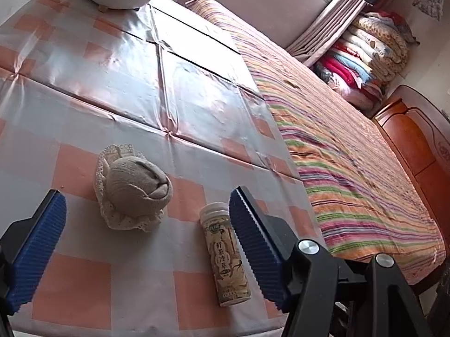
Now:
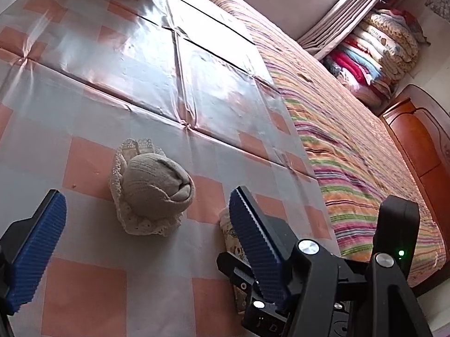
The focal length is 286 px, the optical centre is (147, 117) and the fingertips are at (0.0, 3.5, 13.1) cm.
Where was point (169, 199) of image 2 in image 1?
[147, 196]
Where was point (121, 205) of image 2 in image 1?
[104, 203]
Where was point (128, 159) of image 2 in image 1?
[110, 163]
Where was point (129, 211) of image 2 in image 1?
[112, 209]
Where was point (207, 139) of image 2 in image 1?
[189, 145]
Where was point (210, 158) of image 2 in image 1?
[192, 163]
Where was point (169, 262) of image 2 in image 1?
[151, 256]
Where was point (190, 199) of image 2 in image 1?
[167, 197]
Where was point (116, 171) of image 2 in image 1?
[99, 172]
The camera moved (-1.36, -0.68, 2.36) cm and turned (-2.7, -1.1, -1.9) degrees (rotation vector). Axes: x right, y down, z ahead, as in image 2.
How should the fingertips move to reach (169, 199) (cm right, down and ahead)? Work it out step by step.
Match in image 1: (147, 196)
Lens distortion: small
With the camera's turn undone = (147, 196) rotated by (2.7, 1.1, 1.9) degrees = (150, 182)
Parallax in x = 150 - 169 = -19 px
Pixels from centre = 150 - 147 = 3 px
Depth = (focal length · move right - pixels from centre · move ahead) / parallax = (286 · (-1.36) - 3 · 2.36) / (-19) = (-388.96 - 7.08) / (-19) = -396.04 / (-19) = 20.8 cm
Right of the camera ≈ 1.7 cm
Down from the camera ≈ 6.1 cm
Offset = (right, down, depth) - fingertips = (1.7, 6.1, 20.8) - (0.0, 3.5, 13.1) = (1.7, 2.6, 7.7) cm
Between the fingers? no
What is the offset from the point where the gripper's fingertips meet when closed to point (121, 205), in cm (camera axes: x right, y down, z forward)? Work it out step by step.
Match in image 1: (104, 203)
Lens distortion: small
With the camera's turn undone = (104, 203) rotated by (2.7, 1.1, 1.9) degrees = (108, 187)
Parallax in y = 187 - 205 = -18 px
Pixels from centre = 187 - 117 = 70 px
Depth = (focal length · move down - pixels from centre · move ahead) / parallax = (286 · (-0.68) - 70 · 2.36) / (-18) = (-194.48 - 165.2) / (-18) = -359.68 / (-18) = 20.0 cm
Right of the camera ≈ -1.9 cm
Down from the camera ≈ 6.3 cm
Offset = (right, down, depth) - fingertips = (-1.9, 6.3, 20.0) - (0.0, 3.5, 13.1) = (-1.9, 2.8, 6.9) cm
Between the fingers? no
